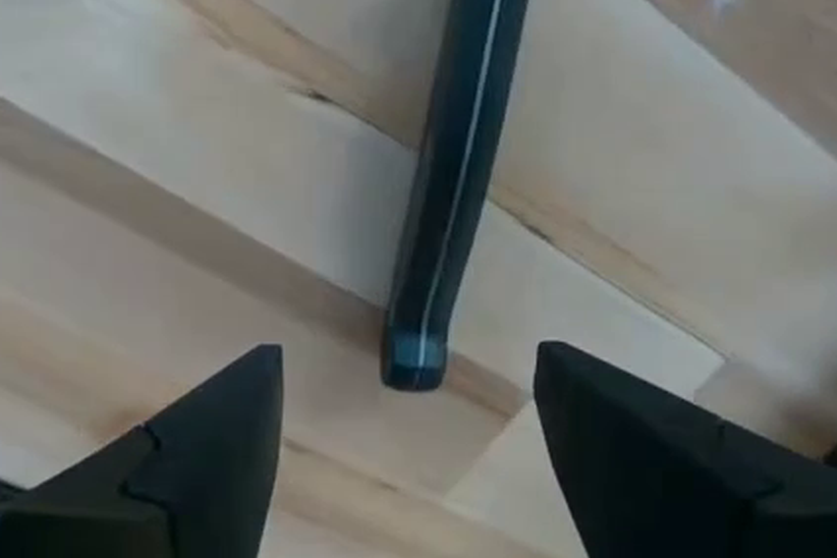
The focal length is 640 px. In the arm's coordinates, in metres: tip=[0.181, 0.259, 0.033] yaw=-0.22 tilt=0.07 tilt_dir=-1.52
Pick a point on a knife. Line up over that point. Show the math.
Knife: at (456, 158)
Going straight down, the gripper lands at: (408, 285)
Gap right in the picture: about 0.009 m
Gap up in the picture: about 0.028 m
Picture right, in the arm's axes = (cos(yaw), sin(yaw)) = (cos(-0.22), sin(-0.22)) = (0.976, -0.218)
Picture up, in the arm's axes = (-sin(yaw), cos(yaw)) = (0.218, 0.976)
Move = gap right * picture right + gap up * picture up = 0.009 * (0.976, -0.218) + 0.028 * (0.218, 0.976) = (0.015, 0.025) m
Target = tip + move = (0.181, 0.259) + (0.015, 0.025) = (0.196, 0.284) m
Length of the move = sqrt(0.015^2 + 0.025^2) = 0.029 m
Already lined up (within 0.02 m)? 0.029 >= 0.02, so no
